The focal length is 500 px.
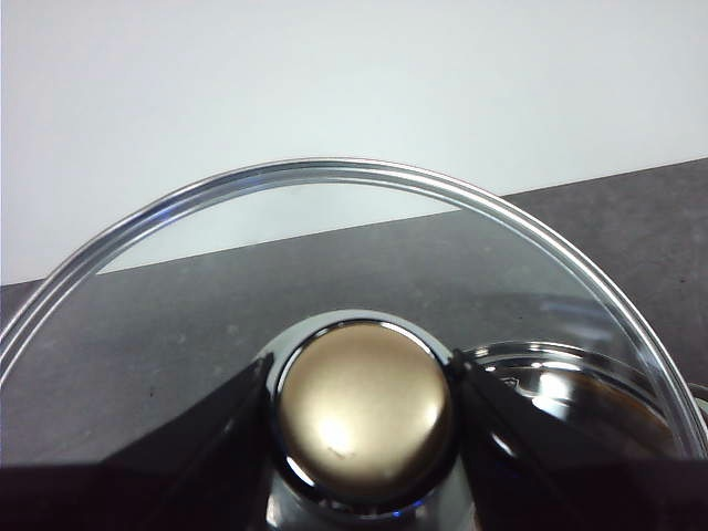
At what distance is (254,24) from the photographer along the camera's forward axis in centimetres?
66.6

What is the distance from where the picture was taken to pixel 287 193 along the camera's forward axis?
80.5 cm

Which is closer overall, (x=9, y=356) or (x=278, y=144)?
(x=9, y=356)

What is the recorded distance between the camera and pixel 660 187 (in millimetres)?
871

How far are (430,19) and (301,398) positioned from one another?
71.6 cm

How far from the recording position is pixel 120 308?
0.736 metres

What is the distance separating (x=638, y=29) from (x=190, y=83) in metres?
0.673

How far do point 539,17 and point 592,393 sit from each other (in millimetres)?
589

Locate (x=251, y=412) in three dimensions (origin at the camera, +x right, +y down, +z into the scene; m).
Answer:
(-0.023, 0.030, 0.103)

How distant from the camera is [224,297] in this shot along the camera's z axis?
738mm

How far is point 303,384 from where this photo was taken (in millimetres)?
105

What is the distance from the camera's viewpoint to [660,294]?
661 millimetres

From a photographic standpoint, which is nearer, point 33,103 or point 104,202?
point 33,103

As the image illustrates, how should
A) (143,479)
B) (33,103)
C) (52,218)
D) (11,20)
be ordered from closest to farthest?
(143,479) < (11,20) < (33,103) < (52,218)

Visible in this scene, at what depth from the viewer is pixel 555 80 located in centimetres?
79.0

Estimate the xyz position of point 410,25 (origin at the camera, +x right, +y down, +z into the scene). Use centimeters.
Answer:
(6.8, -33.6, 70.5)

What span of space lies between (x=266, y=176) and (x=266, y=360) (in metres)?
0.080
